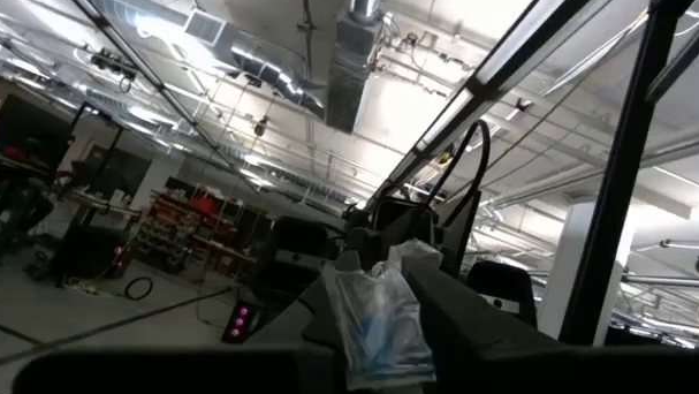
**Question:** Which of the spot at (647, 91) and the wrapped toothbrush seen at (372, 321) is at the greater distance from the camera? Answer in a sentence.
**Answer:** In terms of distance to the camera, between the spot at (647, 91) and the wrapped toothbrush seen at (372, 321) the larger belongs to the spot at (647, 91).

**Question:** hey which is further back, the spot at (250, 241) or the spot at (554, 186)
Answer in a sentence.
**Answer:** Between the spot at (554, 186) and the spot at (250, 241), the one that lies farther from the camera is the spot at (250, 241).

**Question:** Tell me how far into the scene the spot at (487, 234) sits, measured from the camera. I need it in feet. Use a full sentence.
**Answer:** The distance from the camera to the spot at (487, 234) comes out to 16.3 ft.

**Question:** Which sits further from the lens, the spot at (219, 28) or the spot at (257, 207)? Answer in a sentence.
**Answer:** Comparing the spot at (219, 28) and the spot at (257, 207), the more distant object is the spot at (257, 207).

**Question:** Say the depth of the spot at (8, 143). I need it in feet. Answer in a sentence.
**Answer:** Along the camera's viewing axis, the spot at (8, 143) is 10.2 ft out.

